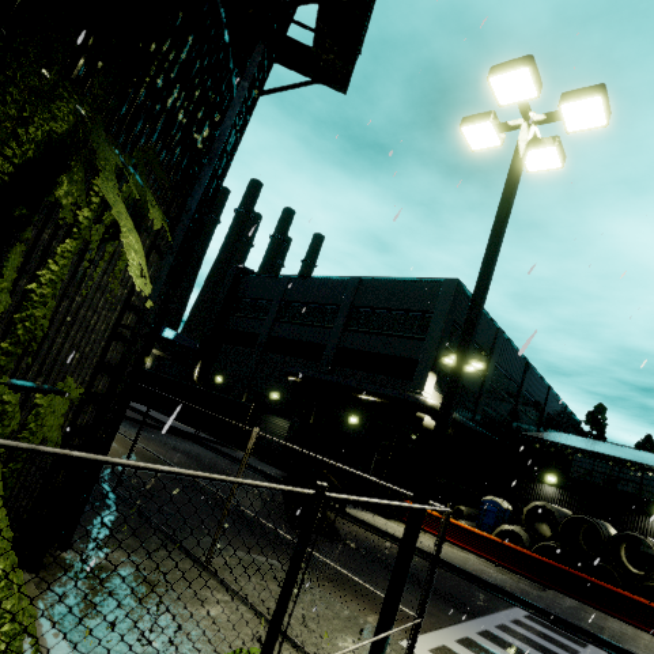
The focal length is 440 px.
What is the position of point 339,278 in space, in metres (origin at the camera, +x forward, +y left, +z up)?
(34.56, -1.05, 3.72)

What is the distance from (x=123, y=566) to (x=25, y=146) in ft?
24.0

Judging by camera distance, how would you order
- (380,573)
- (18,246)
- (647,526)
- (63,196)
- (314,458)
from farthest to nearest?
(647,526), (314,458), (380,573), (63,196), (18,246)

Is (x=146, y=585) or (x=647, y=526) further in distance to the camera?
(x=647, y=526)

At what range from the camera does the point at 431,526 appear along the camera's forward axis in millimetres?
22947

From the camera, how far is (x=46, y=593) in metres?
6.47

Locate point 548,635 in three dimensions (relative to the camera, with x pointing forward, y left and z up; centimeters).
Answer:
(1257, -684, -953)

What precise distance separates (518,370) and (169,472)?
128ft

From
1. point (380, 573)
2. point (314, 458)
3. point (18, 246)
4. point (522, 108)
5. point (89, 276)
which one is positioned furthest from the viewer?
point (314, 458)

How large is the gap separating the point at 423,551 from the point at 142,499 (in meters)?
11.7

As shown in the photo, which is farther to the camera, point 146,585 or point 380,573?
point 380,573

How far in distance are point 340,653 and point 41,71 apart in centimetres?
663

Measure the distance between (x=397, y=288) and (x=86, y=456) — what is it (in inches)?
1139

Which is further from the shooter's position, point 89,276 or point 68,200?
point 89,276

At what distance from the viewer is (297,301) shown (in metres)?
36.8

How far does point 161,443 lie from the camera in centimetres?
2484

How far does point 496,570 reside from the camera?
19.5 m

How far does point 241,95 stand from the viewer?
807cm

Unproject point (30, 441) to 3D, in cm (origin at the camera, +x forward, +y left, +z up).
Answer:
(561, 375, -147)

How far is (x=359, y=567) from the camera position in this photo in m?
13.3

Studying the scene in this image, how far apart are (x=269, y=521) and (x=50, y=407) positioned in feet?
37.2

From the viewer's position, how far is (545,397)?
43605 millimetres

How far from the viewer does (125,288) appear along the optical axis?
7.04 m
